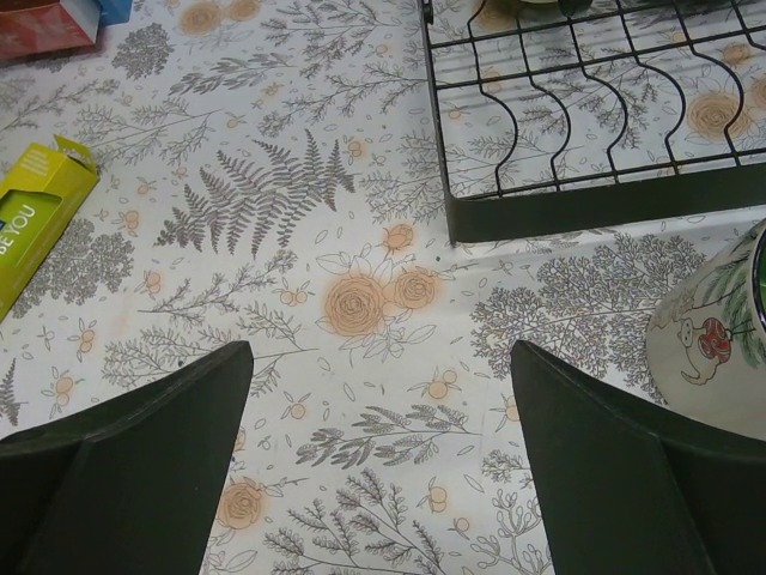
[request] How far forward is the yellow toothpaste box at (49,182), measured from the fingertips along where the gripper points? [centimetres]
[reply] 20.3
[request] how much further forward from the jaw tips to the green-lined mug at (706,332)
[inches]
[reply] 1.5
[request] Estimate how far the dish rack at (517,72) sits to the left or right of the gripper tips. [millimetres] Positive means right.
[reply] +101
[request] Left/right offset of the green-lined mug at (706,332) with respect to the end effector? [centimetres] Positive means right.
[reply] +14.5
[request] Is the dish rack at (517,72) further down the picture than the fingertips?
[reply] no
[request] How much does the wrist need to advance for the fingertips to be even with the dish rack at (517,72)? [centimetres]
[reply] 27.1
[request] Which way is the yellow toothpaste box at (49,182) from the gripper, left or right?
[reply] left
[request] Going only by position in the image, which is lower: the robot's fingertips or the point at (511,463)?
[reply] the point at (511,463)
